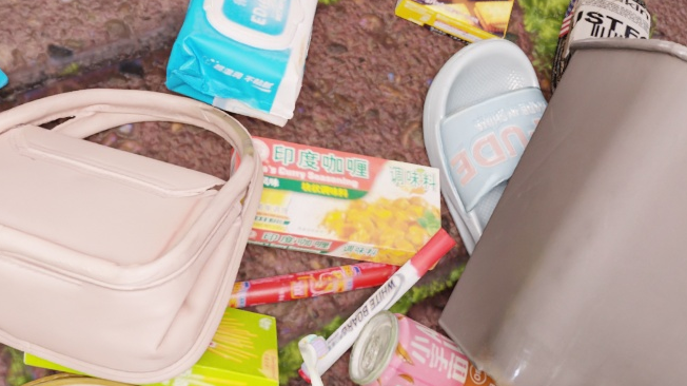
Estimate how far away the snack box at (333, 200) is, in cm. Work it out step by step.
Endpoints: (262, 190), (441, 221)
Real size ≈ 13.2 cm
Size in the image = √((441 − 262)² + (221 − 190)²) = 182 px
Focal length ≈ 970 px
Depth = focal length × real size ÷ size in the image = 970 × 13.2 ÷ 182 = 70.4 cm
